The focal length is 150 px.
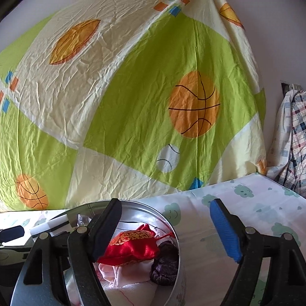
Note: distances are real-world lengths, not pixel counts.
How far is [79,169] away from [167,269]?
32.5 cm

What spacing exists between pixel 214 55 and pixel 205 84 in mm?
97

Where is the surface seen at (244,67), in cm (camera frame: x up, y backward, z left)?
(24.0, -28.4, -24.1)

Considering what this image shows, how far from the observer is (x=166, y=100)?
330 mm

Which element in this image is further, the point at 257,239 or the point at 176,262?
the point at 176,262

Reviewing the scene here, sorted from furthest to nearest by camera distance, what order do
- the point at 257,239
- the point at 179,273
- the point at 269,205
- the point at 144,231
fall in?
the point at 269,205
the point at 144,231
the point at 179,273
the point at 257,239

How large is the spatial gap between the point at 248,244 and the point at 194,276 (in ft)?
0.484

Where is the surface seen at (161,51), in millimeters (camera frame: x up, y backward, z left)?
(252, -293, -16)

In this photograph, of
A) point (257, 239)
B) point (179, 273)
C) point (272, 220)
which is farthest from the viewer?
point (272, 220)

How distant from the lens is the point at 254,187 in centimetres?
30.2

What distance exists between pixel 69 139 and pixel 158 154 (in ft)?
0.750

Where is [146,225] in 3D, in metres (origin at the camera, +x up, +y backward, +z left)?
(-0.126, -0.231, 0.014)

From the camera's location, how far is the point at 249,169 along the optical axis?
35.7 centimetres

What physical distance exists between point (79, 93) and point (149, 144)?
0.217 metres

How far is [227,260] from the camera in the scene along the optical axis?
146mm

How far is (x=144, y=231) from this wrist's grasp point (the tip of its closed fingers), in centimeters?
6.3

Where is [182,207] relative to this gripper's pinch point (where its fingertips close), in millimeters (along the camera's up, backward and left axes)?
(-78, -181, -55)

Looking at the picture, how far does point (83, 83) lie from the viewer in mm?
286

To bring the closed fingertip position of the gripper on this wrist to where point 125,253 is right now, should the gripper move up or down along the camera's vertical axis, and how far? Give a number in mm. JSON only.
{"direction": "down", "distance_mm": 56}

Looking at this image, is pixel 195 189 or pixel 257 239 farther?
pixel 195 189

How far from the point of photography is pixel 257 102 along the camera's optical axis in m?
0.303

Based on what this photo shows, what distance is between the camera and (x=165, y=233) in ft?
0.668

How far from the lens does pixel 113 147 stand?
13.87 inches

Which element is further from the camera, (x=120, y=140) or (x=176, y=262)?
(x=120, y=140)

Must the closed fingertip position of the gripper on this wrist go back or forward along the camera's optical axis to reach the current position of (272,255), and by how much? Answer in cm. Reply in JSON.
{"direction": "back", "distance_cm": 8.1}

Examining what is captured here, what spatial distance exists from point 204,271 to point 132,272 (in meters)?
0.100

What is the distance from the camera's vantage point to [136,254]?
0.117 metres
